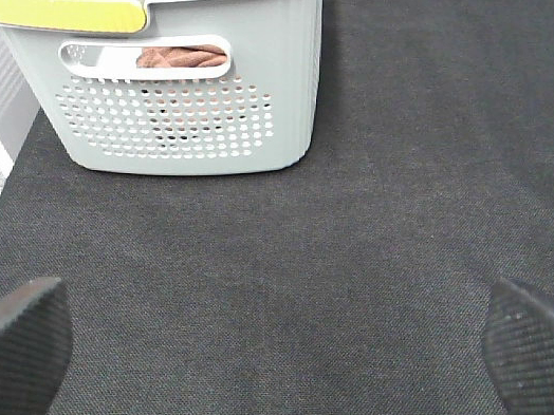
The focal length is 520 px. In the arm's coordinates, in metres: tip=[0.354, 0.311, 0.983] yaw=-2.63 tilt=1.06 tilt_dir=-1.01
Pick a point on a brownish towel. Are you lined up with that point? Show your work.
Brownish towel: pixel (182, 57)
Going straight down, the gripper lands: below the image
Gap right in the image ~ -0.092 m
Gap up in the image ~ 0.308 m
Image right, in the arm's axes = (cos(yaw), sin(yaw)) = (cos(-2.63), sin(-2.63)) = (-0.872, -0.490)
Image up, in the arm's axes = (-sin(yaw), cos(yaw)) = (0.490, -0.872)
Move = gap right * image right + gap up * image up = -0.092 * (-0.872, -0.490) + 0.308 * (0.490, -0.872) = (0.231, -0.223) m
Goal = tip + move = (0.354, 0.311) + (0.231, -0.223) = (0.585, 0.088) m
Length of the move = sqrt(0.231**2 + (-0.223)**2) = 0.321 m
Lined up (within 0.02 m)? 0.321 >= 0.02, so no
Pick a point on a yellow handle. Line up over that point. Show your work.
Yellow handle: pixel (50, 10)
Going straight down, the gripper lands: below the image
Gap right in the image ~ -0.146 m
Gap up in the image ~ 0.236 m
Image right, in the arm's axes = (cos(yaw), sin(yaw)) = (cos(-2.63), sin(-2.63)) = (-0.872, -0.490)
Image up, in the arm's axes = (-sin(yaw), cos(yaw)) = (0.490, -0.872)
Move = gap right * image right + gap up * image up = -0.146 * (-0.872, -0.490) + 0.236 * (0.490, -0.872) = (0.243, -0.134) m
Goal = tip + move = (0.354, 0.311) + (0.243, -0.134) = (0.597, 0.177) m
Length of the move = sqrt(0.243**2 + (-0.134)**2) = 0.277 m
Already lined up (within 0.02 m)? 0.277 >= 0.02, so no
